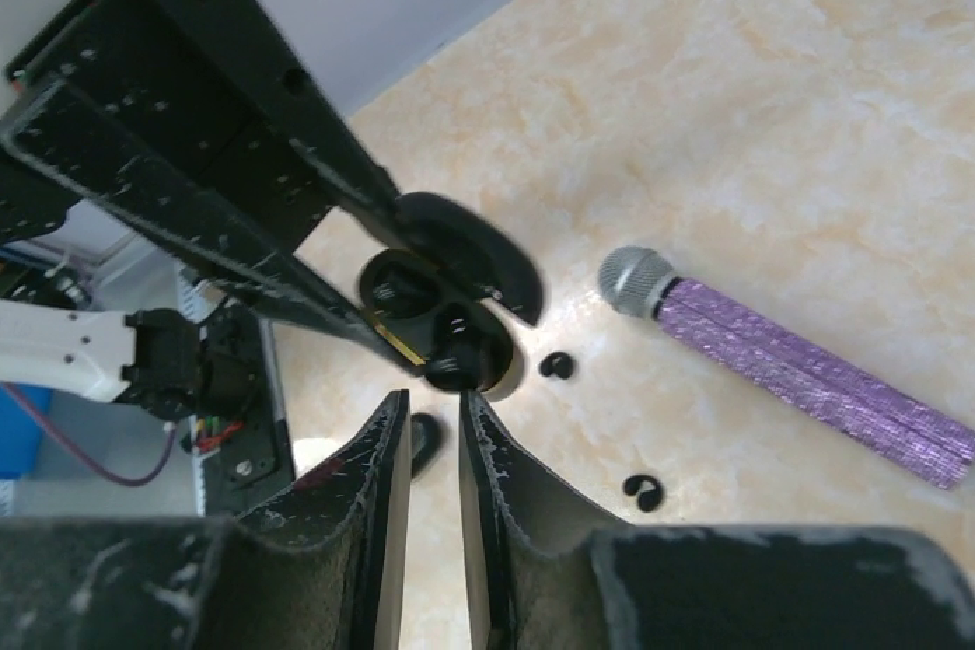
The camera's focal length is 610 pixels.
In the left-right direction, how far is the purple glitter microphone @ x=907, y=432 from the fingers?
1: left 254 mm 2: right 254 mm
2

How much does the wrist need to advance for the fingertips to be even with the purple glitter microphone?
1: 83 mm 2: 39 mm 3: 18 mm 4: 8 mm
1

